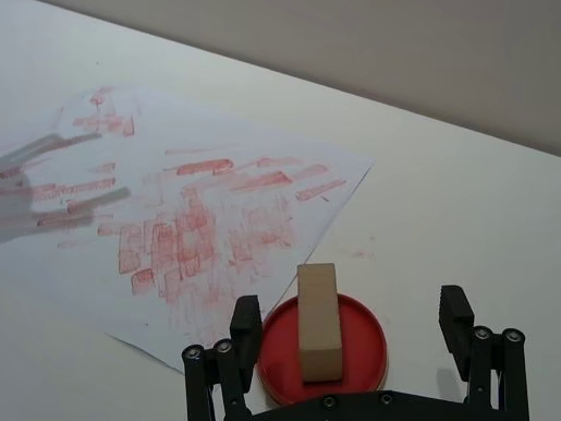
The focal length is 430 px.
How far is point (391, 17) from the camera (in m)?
0.37
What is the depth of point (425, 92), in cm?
39.4
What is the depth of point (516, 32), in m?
0.33
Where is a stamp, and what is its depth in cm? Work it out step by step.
Location: (319, 323)
Opposite edges: (299, 324), (340, 322)
Size in pixels = √((340 - 299)² + (324 - 322)²) = 41 px
Real size ≈ 1.9 cm
Distance = focal length × real size / size in pixels = 430 × 1.9 / 41 = 19.9 cm
